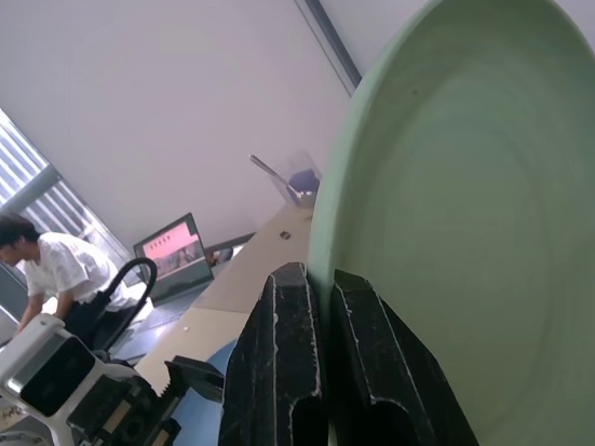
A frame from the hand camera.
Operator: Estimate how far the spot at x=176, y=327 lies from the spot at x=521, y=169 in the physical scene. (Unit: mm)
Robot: I'd say 708 mm.
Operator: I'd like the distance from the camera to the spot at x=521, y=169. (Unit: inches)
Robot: The camera is 6.5 in from the spot at x=521, y=169.
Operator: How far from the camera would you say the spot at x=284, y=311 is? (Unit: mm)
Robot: It's 71 mm away.
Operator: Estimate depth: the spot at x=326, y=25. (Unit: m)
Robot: I'd estimate 0.914 m.
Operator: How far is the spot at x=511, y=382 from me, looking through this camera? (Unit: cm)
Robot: 15.3 cm.
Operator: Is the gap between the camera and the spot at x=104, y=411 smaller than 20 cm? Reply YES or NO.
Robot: NO
